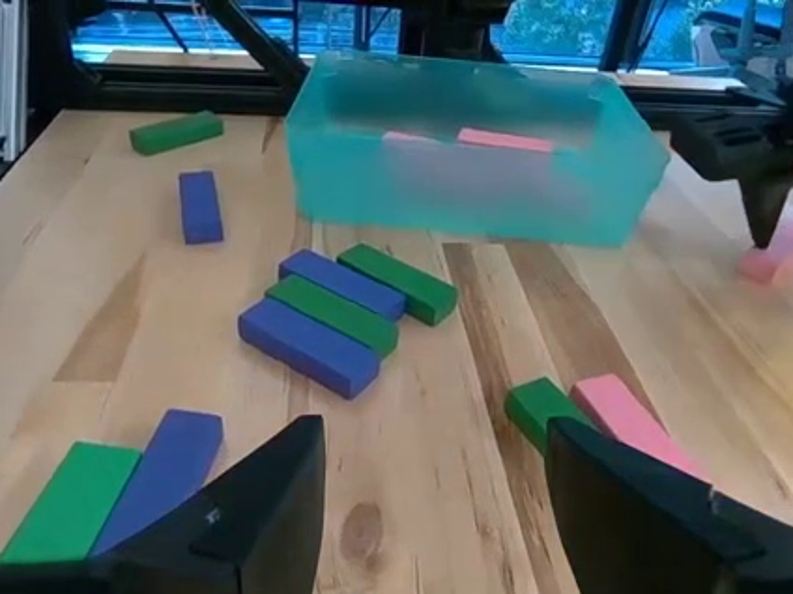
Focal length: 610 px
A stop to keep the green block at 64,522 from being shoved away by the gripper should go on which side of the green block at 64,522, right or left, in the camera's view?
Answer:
left
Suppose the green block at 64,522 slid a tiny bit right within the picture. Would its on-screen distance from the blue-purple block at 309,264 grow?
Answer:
no
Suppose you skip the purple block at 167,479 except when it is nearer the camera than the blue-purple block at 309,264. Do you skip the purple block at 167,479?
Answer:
no
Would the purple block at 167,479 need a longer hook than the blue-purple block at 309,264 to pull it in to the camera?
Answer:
no
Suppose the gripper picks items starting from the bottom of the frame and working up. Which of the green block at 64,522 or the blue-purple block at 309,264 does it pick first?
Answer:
the green block
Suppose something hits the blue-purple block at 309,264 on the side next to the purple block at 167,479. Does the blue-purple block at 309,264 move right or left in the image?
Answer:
right
